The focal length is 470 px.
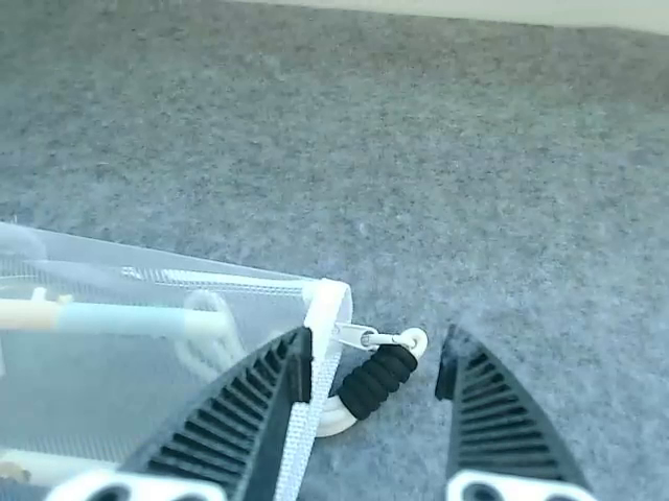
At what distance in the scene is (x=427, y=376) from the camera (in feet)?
0.656

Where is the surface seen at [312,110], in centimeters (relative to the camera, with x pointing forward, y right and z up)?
(32.0, -2.5, 9.6)

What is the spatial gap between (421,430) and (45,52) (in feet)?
1.263

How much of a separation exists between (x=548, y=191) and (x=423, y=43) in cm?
17.6

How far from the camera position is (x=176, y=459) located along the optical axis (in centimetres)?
8.0

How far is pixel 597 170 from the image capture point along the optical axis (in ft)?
0.942

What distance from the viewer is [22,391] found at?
0.188m

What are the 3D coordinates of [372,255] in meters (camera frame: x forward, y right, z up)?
(0.241, 0.012, -0.002)

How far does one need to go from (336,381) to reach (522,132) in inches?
8.25

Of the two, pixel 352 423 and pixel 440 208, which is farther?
pixel 440 208

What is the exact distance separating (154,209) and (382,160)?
0.441 ft

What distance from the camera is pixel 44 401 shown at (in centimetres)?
18.9

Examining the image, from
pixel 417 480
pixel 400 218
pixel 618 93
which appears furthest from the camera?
pixel 618 93

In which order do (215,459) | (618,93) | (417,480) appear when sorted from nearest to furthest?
(215,459), (417,480), (618,93)

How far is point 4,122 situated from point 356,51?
0.817 ft

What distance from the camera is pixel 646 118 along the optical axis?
1.058ft

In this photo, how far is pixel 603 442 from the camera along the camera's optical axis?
0.607 feet

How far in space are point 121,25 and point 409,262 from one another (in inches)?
12.82

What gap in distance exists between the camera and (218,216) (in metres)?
0.256

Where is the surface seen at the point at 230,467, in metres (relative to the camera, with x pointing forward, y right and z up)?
(0.083, -0.021, -0.038)

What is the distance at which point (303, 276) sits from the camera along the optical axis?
23.2 cm

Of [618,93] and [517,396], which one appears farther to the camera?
[618,93]

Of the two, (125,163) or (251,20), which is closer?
(125,163)
